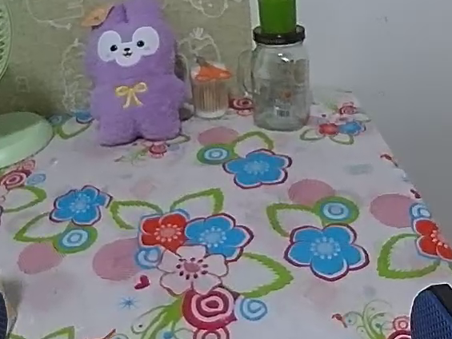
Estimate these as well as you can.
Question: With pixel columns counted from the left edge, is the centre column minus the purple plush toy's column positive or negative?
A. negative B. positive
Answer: B. positive

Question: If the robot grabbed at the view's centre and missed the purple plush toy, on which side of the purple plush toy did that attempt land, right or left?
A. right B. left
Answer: A. right

